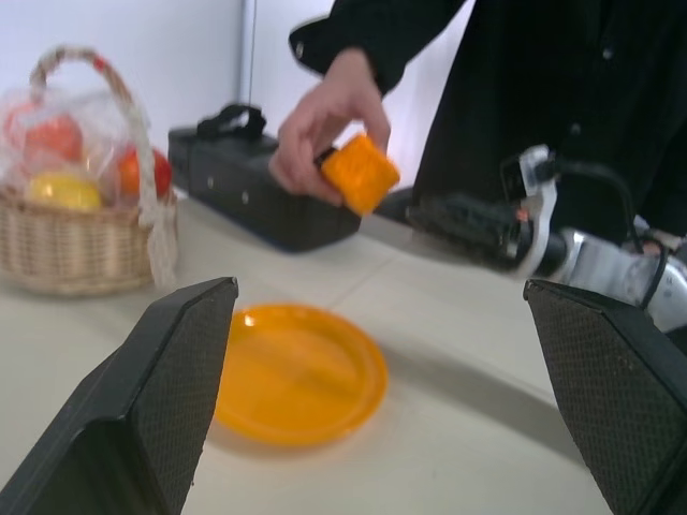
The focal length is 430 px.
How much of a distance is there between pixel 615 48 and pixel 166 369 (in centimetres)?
75.5

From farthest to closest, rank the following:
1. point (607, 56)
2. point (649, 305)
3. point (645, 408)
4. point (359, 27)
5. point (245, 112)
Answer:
point (245, 112) → point (607, 56) → point (359, 27) → point (649, 305) → point (645, 408)

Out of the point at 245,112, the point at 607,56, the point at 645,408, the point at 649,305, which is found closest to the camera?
the point at 645,408

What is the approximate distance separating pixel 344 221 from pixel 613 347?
0.642 m

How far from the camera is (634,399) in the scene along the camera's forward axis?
65 millimetres

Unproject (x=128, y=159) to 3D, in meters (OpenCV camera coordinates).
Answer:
(-0.232, -0.107, 0.454)

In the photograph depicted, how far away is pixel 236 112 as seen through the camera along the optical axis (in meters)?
0.792

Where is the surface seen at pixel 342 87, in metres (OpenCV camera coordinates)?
(-0.002, -0.168, 0.415)

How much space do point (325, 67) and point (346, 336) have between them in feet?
0.997

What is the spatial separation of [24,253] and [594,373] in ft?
1.712

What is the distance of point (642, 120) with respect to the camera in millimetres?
637

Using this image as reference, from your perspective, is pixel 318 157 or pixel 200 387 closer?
pixel 200 387

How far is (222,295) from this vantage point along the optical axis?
0.298 ft

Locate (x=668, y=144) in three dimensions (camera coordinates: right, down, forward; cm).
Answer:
(49.8, -17.7, 64.7)

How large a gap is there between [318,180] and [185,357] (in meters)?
0.334

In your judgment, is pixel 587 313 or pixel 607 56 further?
pixel 607 56

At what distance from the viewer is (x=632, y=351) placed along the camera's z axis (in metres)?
0.066

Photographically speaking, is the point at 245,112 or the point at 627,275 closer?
the point at 627,275

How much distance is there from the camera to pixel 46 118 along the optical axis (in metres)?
0.439

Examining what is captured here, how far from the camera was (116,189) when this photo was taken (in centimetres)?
46.2

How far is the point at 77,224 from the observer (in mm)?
435

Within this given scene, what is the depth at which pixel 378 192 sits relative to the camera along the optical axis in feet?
1.246
